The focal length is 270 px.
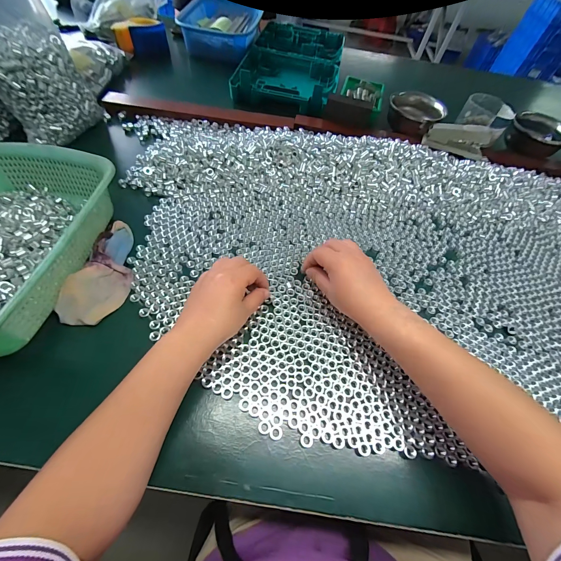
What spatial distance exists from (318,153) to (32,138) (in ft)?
1.645

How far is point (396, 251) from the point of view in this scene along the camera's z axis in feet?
1.439

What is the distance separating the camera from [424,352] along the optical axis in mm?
269

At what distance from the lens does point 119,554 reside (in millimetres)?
369

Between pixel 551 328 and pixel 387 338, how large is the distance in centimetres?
28.2

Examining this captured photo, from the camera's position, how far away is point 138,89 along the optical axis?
781 mm

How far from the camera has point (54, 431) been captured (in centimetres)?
29.7

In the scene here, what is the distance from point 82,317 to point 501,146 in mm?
908

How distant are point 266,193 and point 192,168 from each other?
0.136 meters

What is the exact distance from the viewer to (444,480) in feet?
0.913

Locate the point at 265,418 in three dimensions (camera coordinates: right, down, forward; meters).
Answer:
(-0.016, 0.146, 0.289)

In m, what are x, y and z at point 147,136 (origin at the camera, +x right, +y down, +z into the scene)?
(-0.265, -0.287, 0.545)

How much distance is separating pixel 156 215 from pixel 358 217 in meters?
0.333

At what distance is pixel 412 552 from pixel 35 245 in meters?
0.692

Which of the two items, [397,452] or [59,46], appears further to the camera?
[59,46]

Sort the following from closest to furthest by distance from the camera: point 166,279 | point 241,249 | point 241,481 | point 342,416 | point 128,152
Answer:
point 241,481
point 342,416
point 166,279
point 241,249
point 128,152

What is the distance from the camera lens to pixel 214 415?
0.938ft

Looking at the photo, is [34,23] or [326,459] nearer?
[326,459]

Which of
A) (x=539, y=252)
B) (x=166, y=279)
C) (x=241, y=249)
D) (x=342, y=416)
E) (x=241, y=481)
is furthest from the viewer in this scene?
(x=539, y=252)

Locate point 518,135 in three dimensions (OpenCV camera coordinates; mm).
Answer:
(536, -327, 615)

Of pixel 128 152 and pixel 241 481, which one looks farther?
pixel 128 152

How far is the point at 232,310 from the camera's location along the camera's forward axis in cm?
29.1

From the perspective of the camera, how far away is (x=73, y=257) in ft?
1.090
